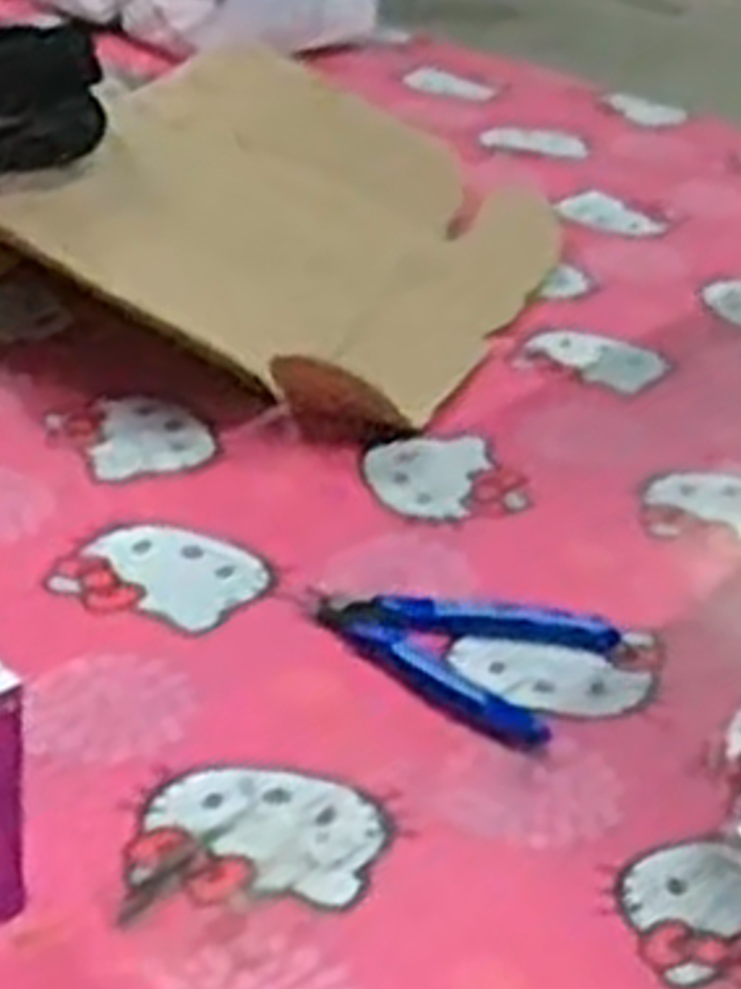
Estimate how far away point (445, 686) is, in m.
0.754
